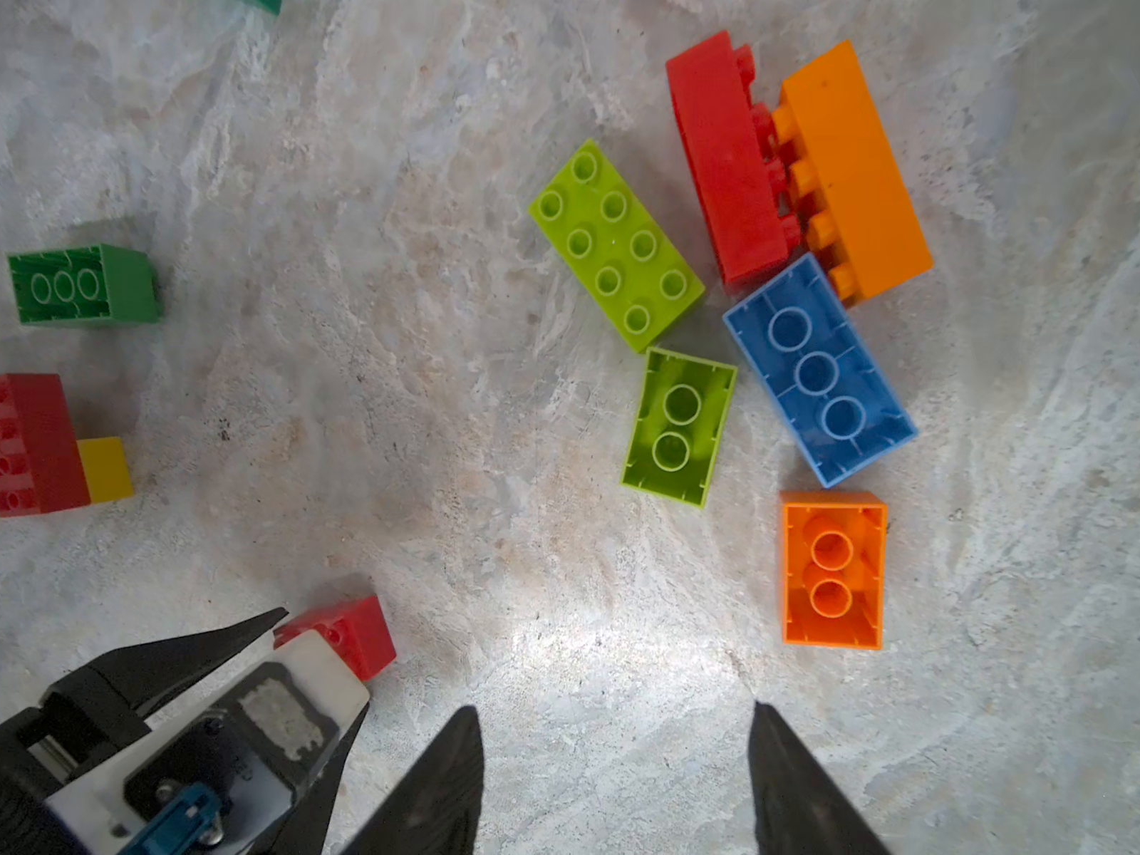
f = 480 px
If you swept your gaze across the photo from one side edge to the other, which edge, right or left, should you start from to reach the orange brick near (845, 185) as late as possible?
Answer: left
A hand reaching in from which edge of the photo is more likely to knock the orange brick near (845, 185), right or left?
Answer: right
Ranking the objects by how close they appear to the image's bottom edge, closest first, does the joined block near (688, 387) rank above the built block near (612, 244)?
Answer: yes
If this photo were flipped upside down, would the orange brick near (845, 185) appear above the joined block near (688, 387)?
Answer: no
